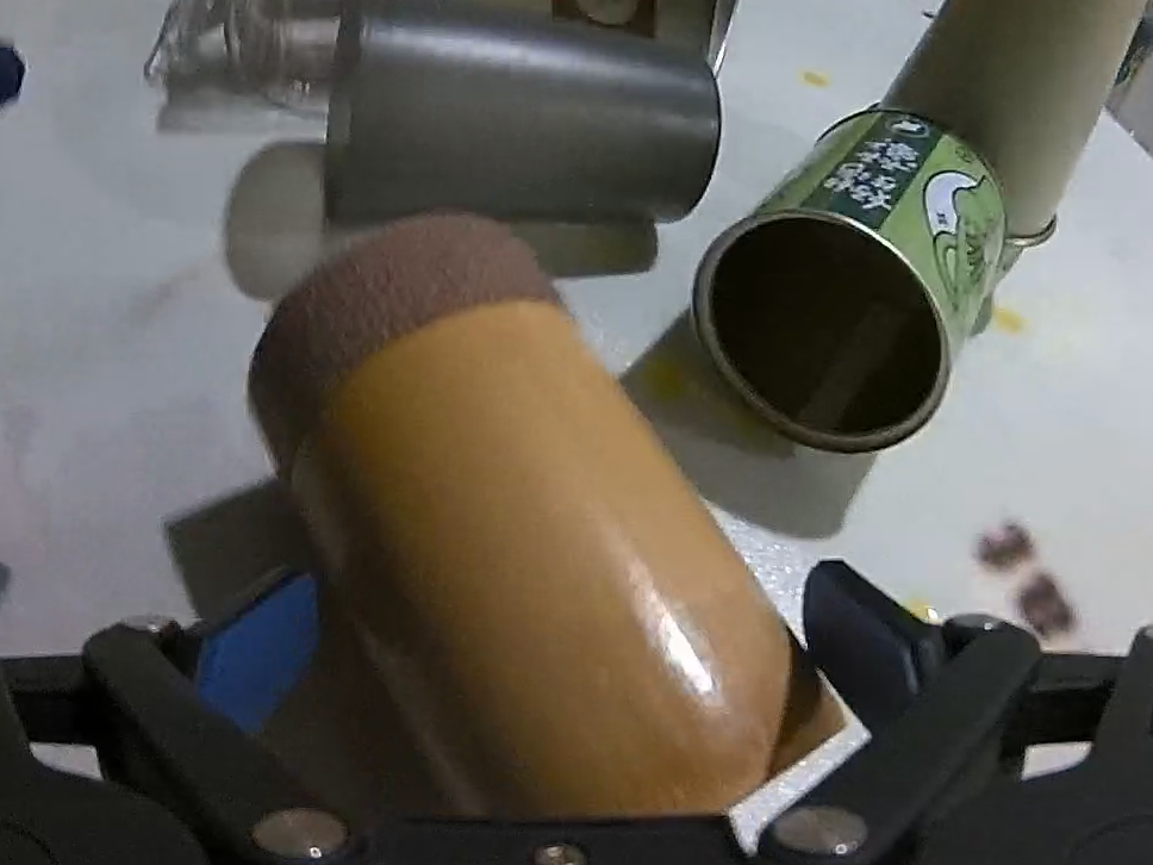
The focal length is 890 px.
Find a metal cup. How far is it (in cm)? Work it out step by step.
Location: (835, 309)
Opposite edges: (775, 190), (950, 371)
Size in pixels = √((950 − 775)² + (371 − 190)²) = 252 px
Actual size ≈ 6.4 cm
Depth = focal length × actual size / size in pixels = 890 × 6.4 / 252 = 22.6 cm
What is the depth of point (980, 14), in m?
0.247
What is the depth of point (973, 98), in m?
0.257
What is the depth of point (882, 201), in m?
0.215
